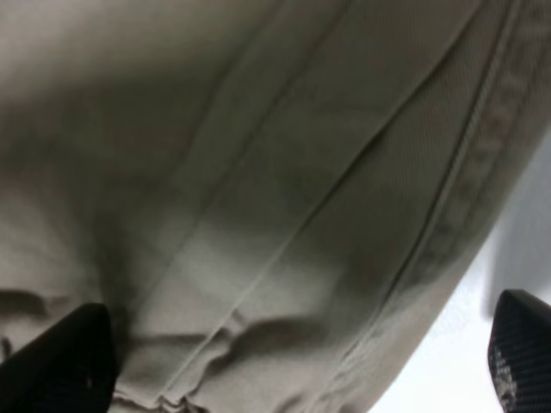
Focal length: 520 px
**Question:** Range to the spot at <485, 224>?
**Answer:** 0.116 metres

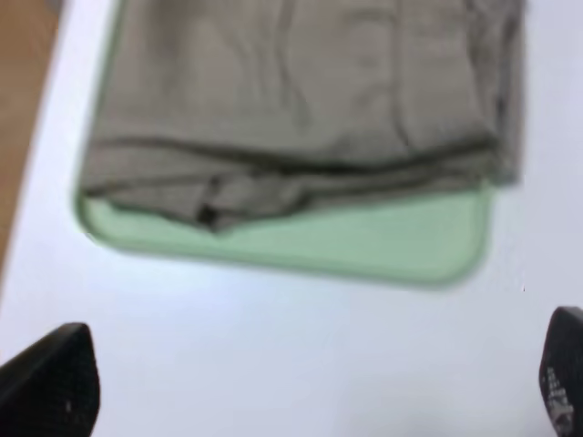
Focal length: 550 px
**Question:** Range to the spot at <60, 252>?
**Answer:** 0.370 metres

